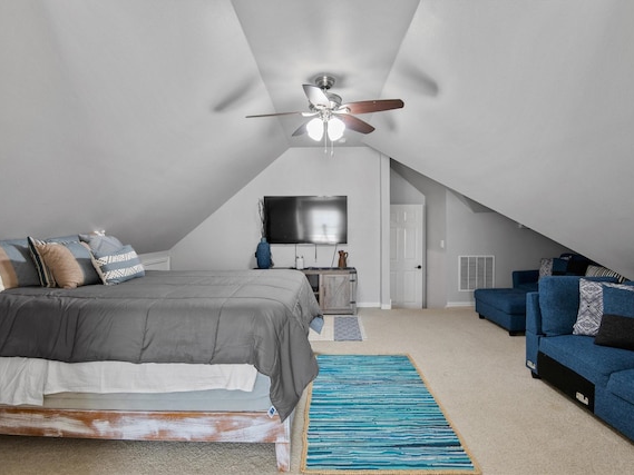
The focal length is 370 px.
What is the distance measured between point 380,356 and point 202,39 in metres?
3.12

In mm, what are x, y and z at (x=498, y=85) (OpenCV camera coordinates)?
(1206, -1012, 2428)

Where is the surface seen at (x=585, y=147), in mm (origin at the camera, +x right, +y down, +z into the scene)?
(1710, -574, 2314)

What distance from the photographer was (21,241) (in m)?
2.97

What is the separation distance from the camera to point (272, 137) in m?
4.91

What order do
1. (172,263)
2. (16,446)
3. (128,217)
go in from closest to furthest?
(16,446) < (128,217) < (172,263)

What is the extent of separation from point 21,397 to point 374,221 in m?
4.65

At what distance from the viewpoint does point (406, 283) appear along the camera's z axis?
620cm

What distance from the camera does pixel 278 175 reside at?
592cm

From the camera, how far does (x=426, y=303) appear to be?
248 inches

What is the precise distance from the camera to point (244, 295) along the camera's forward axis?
2401mm

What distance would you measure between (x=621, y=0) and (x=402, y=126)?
2.71 m

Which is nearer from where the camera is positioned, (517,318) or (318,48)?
(318,48)

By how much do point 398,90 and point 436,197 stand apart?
3.02 meters

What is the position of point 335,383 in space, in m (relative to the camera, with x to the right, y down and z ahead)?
(0.16, 1.21, 3.08)

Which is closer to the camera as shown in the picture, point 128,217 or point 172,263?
point 128,217

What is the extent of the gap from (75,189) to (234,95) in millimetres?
1524

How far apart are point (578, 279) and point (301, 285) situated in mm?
2329

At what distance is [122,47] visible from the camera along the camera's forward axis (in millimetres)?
2139

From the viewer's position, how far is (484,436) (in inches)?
90.2

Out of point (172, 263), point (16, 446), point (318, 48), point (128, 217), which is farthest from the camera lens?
point (172, 263)

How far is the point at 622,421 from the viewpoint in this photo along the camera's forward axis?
2.15 meters

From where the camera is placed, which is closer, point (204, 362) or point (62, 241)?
point (204, 362)
